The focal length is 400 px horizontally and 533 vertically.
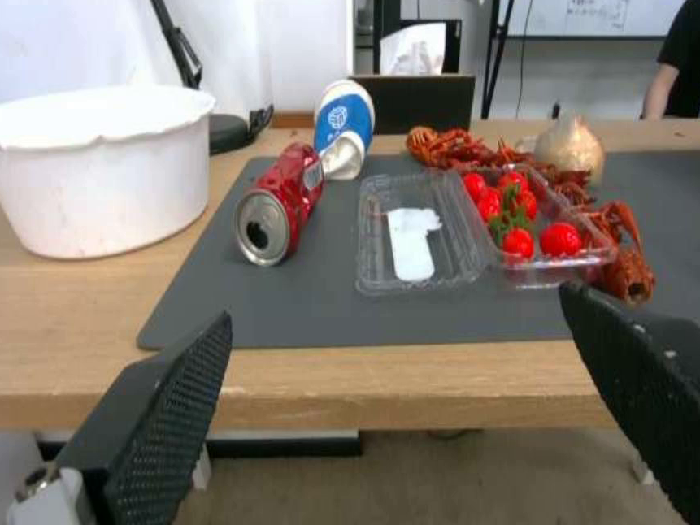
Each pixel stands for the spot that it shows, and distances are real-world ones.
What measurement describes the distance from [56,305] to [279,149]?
41.0 centimetres

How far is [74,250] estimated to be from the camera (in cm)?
37.7

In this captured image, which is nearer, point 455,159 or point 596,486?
point 455,159

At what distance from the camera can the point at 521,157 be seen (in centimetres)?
53.0

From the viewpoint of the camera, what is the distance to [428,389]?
0.243m

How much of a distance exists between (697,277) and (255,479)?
1074 mm

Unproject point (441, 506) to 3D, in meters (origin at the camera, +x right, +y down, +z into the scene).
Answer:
(0.247, 0.496, 1.054)

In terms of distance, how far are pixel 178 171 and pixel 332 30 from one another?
18.46 inches

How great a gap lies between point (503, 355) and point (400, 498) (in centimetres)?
92.0

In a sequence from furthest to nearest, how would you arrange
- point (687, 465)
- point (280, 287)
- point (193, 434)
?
1. point (280, 287)
2. point (193, 434)
3. point (687, 465)

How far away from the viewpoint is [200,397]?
0.322ft

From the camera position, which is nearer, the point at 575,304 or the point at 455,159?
the point at 575,304

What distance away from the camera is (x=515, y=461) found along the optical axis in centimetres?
115.6

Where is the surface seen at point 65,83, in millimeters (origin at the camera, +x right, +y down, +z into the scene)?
(-585, -276, 828)

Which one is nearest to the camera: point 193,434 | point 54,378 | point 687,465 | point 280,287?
point 687,465

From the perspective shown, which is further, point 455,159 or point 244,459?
point 244,459

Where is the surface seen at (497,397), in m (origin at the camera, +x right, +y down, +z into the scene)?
(0.089, 0.061, 0.238)

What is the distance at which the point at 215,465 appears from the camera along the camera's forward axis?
116.6 centimetres

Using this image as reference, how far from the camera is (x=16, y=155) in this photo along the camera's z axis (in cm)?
33.0

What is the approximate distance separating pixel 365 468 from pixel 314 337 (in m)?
0.958

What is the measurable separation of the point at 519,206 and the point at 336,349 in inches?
9.05

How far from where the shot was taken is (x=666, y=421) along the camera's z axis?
0.076 m

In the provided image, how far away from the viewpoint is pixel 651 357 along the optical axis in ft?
0.259
